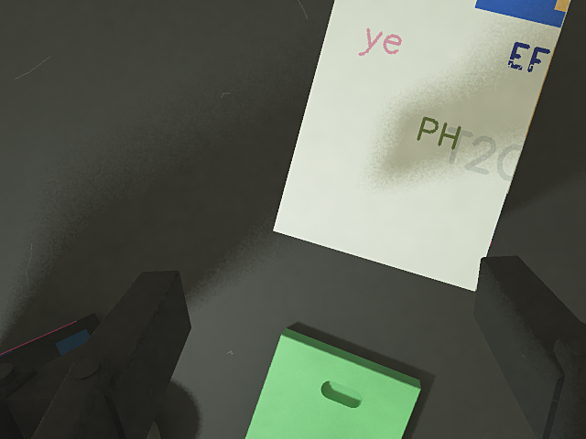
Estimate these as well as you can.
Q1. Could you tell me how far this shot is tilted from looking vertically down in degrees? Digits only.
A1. 13

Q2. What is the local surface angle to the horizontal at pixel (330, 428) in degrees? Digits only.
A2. 0

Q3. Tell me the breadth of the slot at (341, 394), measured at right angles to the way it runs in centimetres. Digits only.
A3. 1.2

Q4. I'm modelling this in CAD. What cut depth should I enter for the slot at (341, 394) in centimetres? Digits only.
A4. 0.7

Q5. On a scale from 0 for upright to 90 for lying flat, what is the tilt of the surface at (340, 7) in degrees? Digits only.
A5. 90

